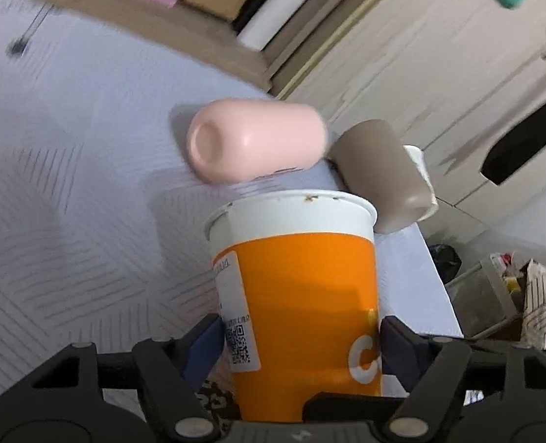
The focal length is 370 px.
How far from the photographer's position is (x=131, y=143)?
9.04 inches

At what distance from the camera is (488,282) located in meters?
0.971

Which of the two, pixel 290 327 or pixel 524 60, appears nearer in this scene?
pixel 290 327

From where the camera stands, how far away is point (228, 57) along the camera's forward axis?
61.1 centimetres

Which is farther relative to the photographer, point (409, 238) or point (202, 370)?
point (409, 238)

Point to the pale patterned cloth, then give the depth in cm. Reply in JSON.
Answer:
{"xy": [25, 209], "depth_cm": 15.6}

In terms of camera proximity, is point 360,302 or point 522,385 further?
point 360,302

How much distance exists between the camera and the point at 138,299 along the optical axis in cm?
17.4

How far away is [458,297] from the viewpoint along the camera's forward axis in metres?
1.058

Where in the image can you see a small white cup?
(419, 165)

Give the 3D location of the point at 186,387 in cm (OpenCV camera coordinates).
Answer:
(-2.0, 3.7, 7.5)

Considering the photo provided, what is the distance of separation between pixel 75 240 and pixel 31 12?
232 mm

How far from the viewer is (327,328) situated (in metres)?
0.127

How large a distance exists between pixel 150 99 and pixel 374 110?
55.8 cm

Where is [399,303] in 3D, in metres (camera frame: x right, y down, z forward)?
(0.119, 0.077, 0.324)

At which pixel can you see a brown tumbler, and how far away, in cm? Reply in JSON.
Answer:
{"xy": [383, 175], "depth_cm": 34.2}

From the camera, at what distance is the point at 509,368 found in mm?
71

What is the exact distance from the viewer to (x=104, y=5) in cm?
47.4

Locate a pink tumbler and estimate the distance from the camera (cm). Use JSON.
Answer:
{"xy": [255, 145], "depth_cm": 23.9}

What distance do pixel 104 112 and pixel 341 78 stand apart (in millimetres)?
514

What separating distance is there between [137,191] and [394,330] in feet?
0.543
